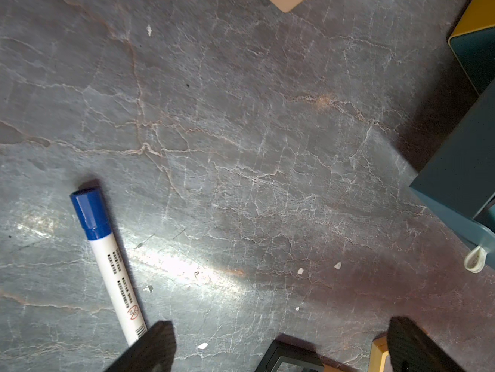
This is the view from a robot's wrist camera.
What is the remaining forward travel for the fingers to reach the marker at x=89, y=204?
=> ~8.0 cm
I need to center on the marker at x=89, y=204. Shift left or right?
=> Left
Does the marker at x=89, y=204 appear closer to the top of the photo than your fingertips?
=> Yes
